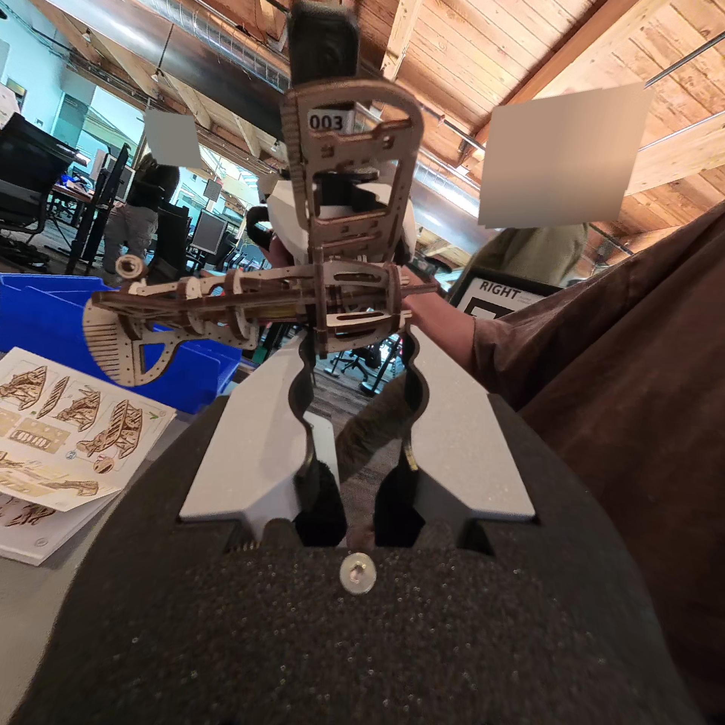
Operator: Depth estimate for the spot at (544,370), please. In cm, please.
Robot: ~33.5 cm
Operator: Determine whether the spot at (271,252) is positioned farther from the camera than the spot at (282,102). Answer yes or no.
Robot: yes
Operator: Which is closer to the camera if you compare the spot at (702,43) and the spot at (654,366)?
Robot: the spot at (654,366)
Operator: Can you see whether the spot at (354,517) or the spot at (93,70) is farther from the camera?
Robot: the spot at (93,70)
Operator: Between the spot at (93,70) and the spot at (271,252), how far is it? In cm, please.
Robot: ~802.0 cm
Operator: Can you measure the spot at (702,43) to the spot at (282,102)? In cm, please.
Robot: ~351.3 cm
